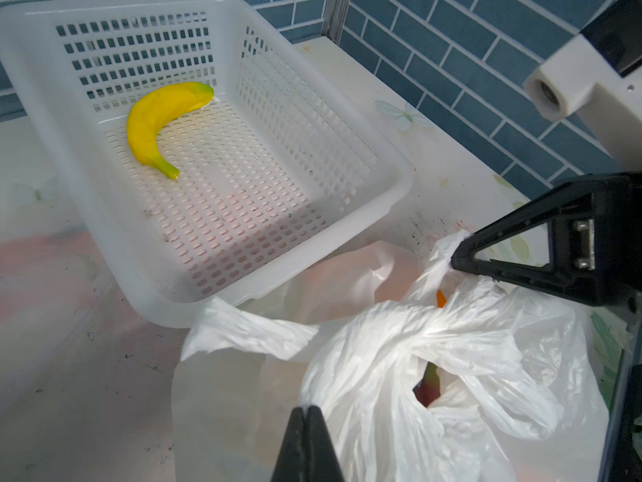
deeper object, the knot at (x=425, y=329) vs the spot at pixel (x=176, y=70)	the spot at pixel (x=176, y=70)
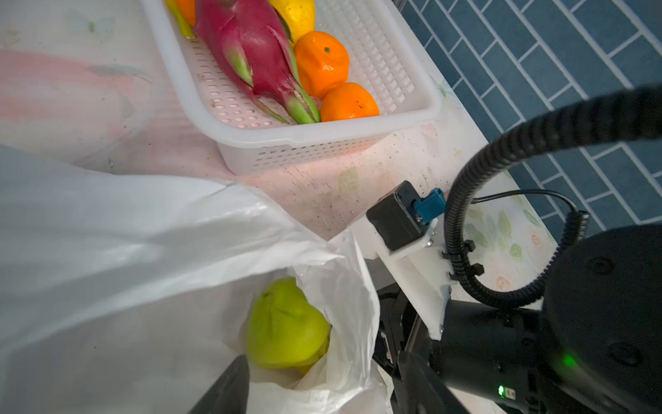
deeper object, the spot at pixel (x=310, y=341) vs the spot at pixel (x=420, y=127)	the spot at pixel (x=420, y=127)
